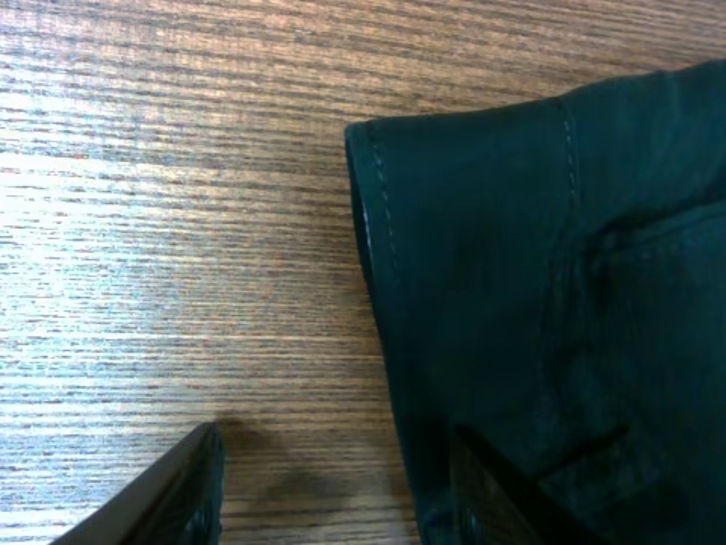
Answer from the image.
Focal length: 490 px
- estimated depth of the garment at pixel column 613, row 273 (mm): 118
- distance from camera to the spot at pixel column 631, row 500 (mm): 121
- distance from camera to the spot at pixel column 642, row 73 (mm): 117
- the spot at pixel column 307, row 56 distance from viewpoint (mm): 101
